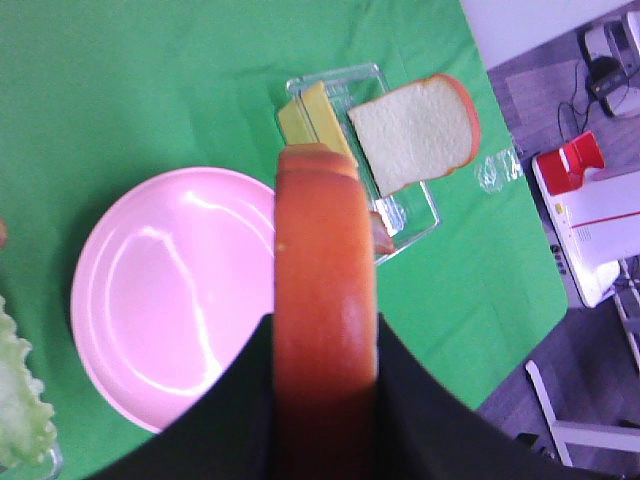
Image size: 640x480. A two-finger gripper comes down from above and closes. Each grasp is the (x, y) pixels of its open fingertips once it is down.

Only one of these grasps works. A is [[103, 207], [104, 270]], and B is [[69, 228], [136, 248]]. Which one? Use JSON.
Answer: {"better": "B", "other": "slips"}

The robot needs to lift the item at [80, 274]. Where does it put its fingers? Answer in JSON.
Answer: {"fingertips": [[74, 231], [128, 254]]}

